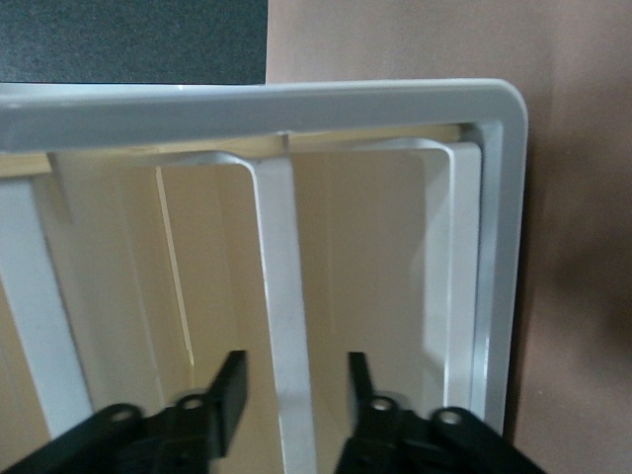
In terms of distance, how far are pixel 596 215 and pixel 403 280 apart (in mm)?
97

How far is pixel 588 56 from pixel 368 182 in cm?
12.1

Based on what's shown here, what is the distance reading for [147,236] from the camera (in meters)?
0.225

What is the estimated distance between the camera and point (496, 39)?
149 mm

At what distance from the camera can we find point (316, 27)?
33.5 cm

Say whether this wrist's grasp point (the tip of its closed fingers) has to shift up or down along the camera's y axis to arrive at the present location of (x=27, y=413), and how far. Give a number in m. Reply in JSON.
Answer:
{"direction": "down", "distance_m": 0.024}

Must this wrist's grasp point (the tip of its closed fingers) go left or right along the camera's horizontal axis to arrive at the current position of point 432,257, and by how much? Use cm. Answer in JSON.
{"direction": "right", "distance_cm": 5.9}

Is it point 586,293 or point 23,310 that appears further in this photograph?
point 586,293

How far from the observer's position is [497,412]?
0.157 metres

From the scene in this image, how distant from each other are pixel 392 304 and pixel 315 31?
0.258 metres

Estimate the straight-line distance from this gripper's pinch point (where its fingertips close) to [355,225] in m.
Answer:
0.115

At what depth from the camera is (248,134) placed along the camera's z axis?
101 mm

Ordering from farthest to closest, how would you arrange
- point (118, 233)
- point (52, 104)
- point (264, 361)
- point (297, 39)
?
point (297, 39), point (118, 233), point (264, 361), point (52, 104)

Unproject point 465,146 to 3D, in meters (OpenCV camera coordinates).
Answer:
(0.050, -0.032, 0.130)

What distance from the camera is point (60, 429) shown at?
0.359 feet

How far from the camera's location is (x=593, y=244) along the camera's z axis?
0.397ft

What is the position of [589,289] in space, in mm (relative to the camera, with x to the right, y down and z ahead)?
(88, 16, 124)

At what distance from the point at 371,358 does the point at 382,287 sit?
5.4cm

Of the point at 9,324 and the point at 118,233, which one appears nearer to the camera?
the point at 9,324

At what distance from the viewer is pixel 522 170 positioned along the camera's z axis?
0.133 metres

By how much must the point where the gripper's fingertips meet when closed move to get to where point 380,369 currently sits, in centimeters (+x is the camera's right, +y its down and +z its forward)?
(4.9, 1.8, 7.3)

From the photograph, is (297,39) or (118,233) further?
(297,39)

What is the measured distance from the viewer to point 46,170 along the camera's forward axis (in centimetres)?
9.9

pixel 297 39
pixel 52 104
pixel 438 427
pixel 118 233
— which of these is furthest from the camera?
pixel 297 39

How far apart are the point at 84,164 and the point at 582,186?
16.0 centimetres

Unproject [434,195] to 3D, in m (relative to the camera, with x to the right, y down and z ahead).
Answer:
(0.046, -0.018, 0.152)

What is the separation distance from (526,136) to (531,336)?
0.076 meters
